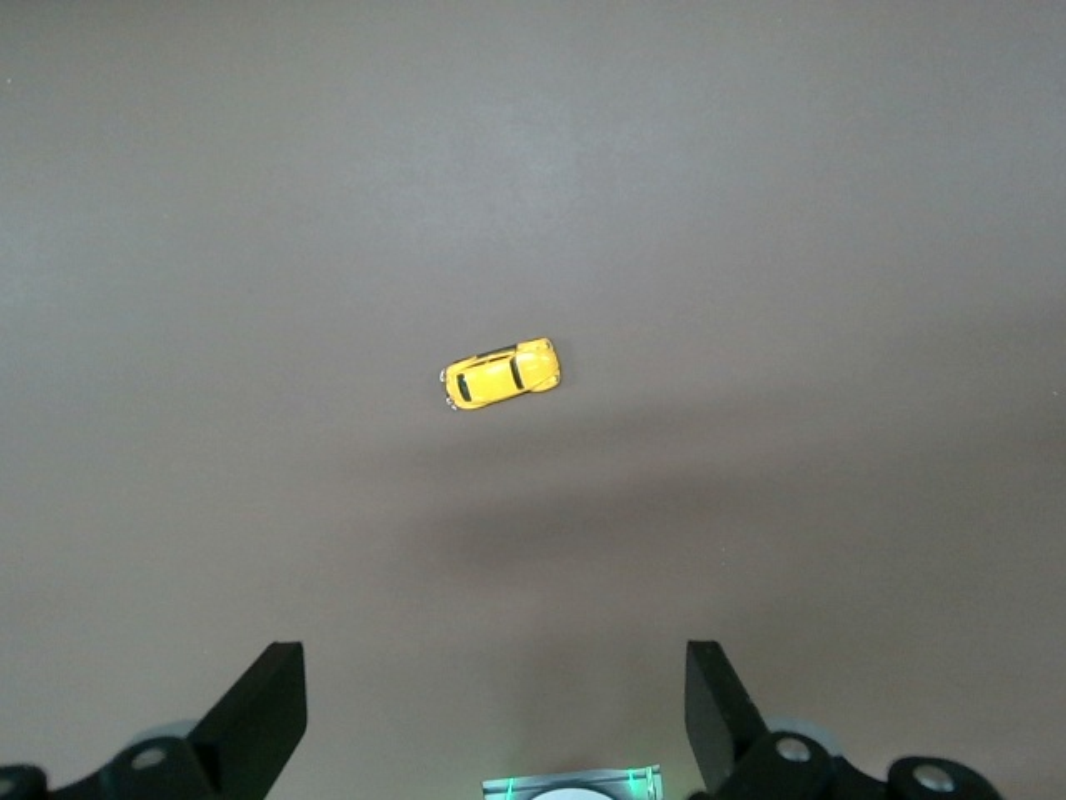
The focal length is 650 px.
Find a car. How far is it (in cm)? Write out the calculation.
Position in the image: (498, 375)
Edge pixels: (446, 389), (558, 360)
Size in pixels = √((558 - 446)² + (389 - 360)²) = 116 px
True size ≈ 10.7 cm
Depth = focal length × true size / size in pixels = 650 × 10.7 / 116 = 60.0 cm
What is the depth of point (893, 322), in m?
0.589
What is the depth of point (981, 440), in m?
0.609
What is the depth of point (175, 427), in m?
0.632
